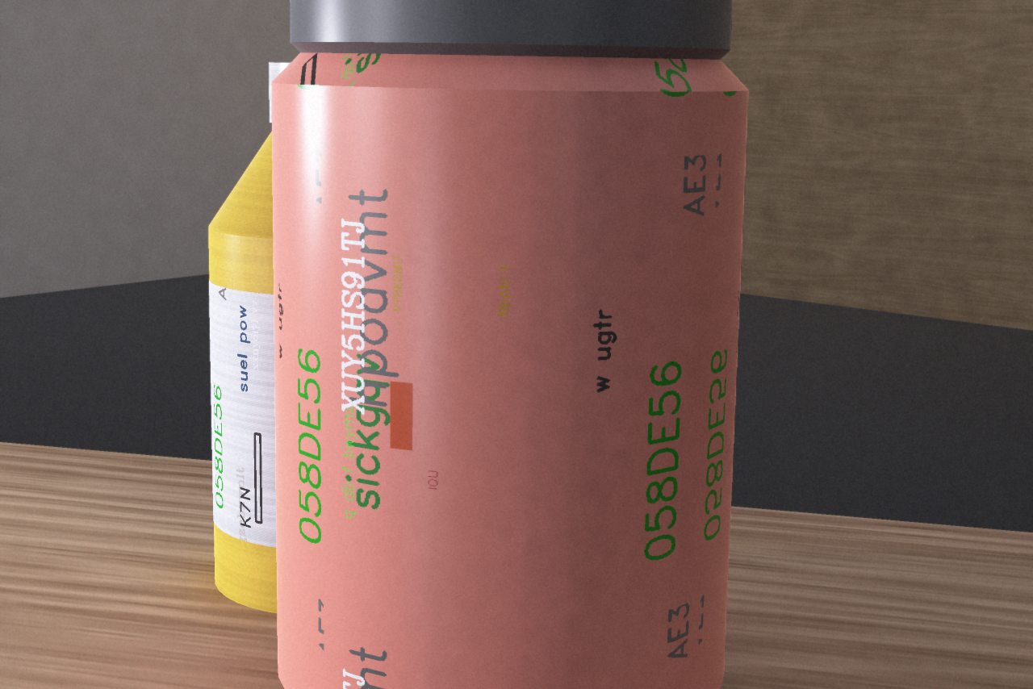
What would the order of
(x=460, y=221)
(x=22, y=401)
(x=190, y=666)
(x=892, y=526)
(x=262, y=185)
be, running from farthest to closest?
1. (x=22, y=401)
2. (x=892, y=526)
3. (x=262, y=185)
4. (x=190, y=666)
5. (x=460, y=221)

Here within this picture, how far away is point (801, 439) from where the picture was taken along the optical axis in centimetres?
218.2

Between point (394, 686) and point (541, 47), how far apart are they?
0.108 m

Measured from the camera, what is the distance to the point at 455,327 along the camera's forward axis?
0.250 metres

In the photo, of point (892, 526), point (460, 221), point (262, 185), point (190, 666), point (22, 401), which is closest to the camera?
point (460, 221)

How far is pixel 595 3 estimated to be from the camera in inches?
9.68

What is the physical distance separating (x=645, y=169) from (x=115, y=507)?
226 mm

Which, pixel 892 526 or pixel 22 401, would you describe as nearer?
pixel 892 526

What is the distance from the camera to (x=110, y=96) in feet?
11.348

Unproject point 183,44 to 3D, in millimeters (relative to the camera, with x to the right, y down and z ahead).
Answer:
(-758, -683, 3587)

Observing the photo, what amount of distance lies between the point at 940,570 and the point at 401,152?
0.199 meters

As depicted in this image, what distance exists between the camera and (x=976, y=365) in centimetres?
274.8

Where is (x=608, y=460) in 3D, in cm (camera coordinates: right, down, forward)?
(1.5, 1.9, 25.7)

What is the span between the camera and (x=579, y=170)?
24.6cm

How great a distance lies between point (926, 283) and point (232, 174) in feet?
5.323

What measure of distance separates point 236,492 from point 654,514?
118 millimetres

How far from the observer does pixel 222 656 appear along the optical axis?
0.319 metres

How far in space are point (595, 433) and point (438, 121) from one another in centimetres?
5.6

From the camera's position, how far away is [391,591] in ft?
0.857

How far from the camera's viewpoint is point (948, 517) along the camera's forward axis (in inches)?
71.43

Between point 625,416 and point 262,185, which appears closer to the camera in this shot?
point 625,416

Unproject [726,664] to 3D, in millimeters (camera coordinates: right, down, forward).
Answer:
(43, 65, 319)
